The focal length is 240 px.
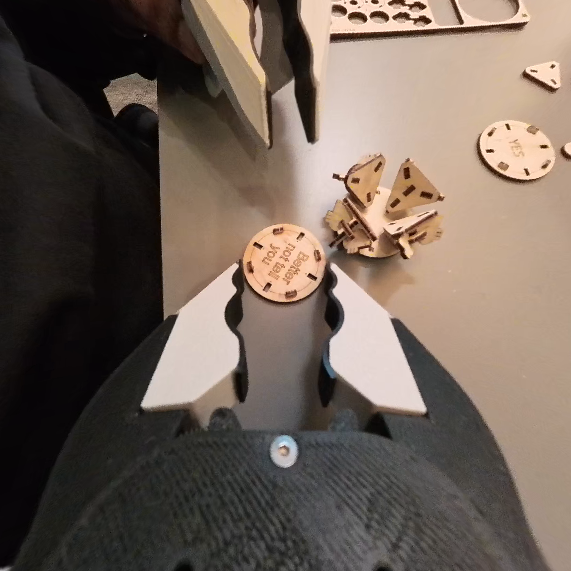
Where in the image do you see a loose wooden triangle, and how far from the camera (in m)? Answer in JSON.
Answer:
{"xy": [542, 75], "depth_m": 0.194}

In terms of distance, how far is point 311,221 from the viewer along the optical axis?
6.50 inches

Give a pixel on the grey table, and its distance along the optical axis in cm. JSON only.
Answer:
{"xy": [432, 309], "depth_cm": 14.9}

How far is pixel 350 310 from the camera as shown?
95 millimetres

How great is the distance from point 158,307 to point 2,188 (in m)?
0.09

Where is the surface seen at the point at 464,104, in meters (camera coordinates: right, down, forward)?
(0.143, -0.145, 0.191)

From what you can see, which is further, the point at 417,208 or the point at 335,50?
the point at 335,50

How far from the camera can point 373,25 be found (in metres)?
0.21

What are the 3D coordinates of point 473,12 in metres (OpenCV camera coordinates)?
(0.171, -0.248, 0.218)

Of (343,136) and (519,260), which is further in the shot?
(343,136)

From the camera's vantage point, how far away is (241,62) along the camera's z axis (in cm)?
10.4

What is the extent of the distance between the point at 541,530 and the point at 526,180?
210 millimetres

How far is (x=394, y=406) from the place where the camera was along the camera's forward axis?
0.06m

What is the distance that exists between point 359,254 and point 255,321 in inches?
3.17

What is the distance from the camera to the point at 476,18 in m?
0.22

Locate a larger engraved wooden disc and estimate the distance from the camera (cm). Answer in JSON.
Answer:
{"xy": [516, 151], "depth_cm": 17.6}

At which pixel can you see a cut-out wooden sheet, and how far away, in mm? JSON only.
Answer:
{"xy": [429, 16], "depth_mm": 212}

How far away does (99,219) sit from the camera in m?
0.14

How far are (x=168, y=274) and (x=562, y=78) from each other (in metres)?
0.35

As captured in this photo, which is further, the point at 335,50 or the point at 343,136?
the point at 335,50

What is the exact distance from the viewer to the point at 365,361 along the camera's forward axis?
7.4cm
